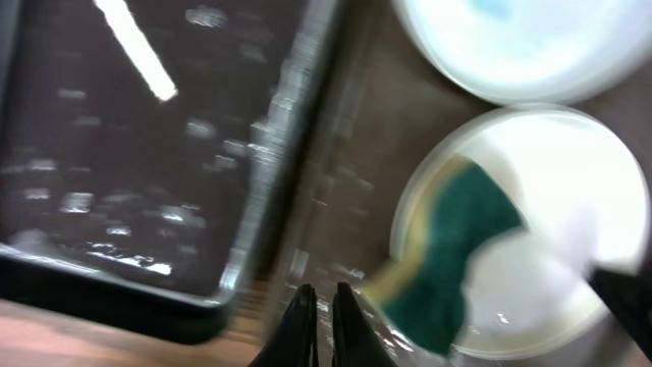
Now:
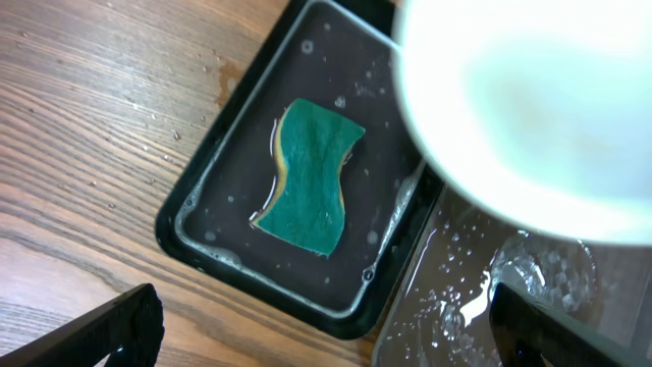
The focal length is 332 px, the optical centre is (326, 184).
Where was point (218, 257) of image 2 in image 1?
[49, 259]
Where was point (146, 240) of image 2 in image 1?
out of view
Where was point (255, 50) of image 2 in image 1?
out of view
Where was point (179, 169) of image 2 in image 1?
out of view
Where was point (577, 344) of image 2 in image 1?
on the gripper
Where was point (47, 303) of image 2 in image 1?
out of view
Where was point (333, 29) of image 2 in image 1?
out of view
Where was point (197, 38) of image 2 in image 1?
out of view
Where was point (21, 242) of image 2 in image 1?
out of view
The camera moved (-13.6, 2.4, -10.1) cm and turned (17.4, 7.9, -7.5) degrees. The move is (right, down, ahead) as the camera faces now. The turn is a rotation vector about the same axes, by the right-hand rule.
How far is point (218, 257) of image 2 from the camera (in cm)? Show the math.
Same point in image 1: (49, 259)
Lens distortion: small
Corrected for the turn = (49, 259) rotated by (-17.4, -7.9, 7.5) degrees = (-99, 345)
Parallax in x = -99 - 218 = -317 px
Pixels from centre = -99 - 326 = -425 px
Depth = (focal length * move right - pixels from centre * move ahead) / parallax = (332 * (-13.6) - (-425) * (-10.1)) / (-317) = (-4515.2 - 4292.5) / (-317) = -8807.7 / (-317) = 27.8 cm
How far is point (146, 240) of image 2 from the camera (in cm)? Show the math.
Same point in image 1: out of view, so can't triangulate
Estimated depth: about 26.9 cm
